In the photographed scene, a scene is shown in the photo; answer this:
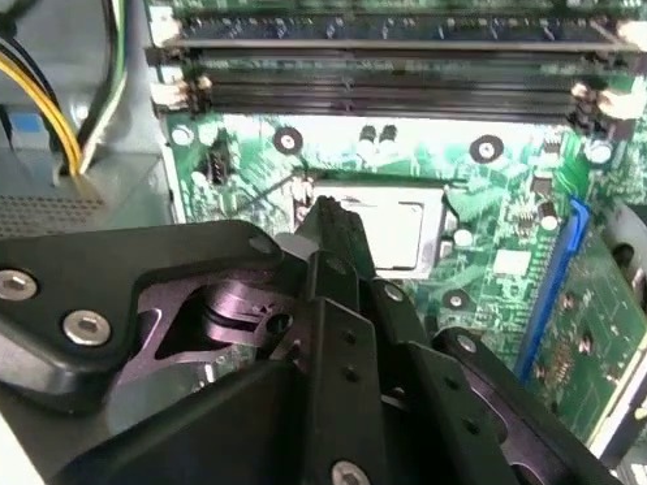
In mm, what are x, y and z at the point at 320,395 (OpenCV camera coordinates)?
(0, 23, 75)

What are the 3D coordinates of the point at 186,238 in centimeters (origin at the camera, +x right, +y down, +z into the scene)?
(-2.7, -0.1, 10.2)

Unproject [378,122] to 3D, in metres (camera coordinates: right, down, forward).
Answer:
(0.020, -0.045, 0.196)

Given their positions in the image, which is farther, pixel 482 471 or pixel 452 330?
pixel 452 330

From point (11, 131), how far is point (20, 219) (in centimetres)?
6.8

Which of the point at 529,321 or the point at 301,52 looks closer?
the point at 301,52

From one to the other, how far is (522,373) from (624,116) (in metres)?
0.13

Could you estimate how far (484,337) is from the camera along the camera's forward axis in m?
0.25

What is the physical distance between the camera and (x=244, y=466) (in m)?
0.07

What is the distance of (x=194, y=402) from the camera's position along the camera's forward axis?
72 millimetres

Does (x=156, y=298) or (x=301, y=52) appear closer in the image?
(x=156, y=298)

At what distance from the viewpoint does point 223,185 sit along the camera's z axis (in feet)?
0.72

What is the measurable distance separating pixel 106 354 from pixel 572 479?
3.22 inches

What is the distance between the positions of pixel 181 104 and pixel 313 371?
139 mm

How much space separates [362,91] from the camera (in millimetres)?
186

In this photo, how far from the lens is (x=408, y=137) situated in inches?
7.81

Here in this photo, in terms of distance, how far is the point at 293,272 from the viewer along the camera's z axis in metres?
0.12

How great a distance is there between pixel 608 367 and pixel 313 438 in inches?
5.40

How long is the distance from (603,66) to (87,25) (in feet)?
0.60

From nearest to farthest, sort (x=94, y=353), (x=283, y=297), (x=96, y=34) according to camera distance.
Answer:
1. (x=94, y=353)
2. (x=283, y=297)
3. (x=96, y=34)

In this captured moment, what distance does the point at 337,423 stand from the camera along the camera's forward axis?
2.79 inches

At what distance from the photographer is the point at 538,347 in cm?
23.5

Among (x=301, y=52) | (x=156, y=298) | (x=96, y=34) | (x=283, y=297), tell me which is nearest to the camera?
(x=156, y=298)
